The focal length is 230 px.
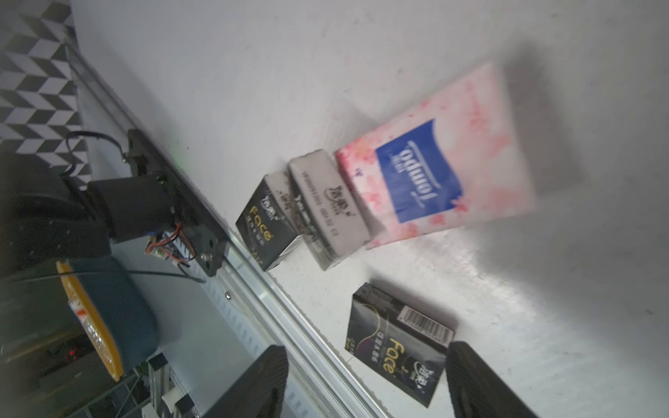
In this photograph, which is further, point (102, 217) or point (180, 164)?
point (180, 164)

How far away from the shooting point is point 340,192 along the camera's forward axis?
11.2 cm

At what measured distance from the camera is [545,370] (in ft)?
0.364

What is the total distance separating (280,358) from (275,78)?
14.9cm

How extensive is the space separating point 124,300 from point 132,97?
33.1cm

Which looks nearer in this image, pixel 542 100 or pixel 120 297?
pixel 542 100

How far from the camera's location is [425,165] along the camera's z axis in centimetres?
9.2

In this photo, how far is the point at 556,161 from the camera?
8.8 cm

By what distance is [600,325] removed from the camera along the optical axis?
95mm

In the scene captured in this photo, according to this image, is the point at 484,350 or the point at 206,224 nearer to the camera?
the point at 484,350

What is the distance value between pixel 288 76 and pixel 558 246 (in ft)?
0.529

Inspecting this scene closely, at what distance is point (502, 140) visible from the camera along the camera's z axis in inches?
3.11

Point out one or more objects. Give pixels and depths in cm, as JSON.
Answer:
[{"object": "Face packet", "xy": [394, 343], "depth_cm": 13.4}]

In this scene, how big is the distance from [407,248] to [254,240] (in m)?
0.113

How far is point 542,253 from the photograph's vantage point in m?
0.099

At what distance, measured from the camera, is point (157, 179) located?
246mm

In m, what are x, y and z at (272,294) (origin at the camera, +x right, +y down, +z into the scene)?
(-0.071, 0.071, 0.225)

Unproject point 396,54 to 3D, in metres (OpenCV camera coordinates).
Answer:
(0.023, -0.070, 0.108)
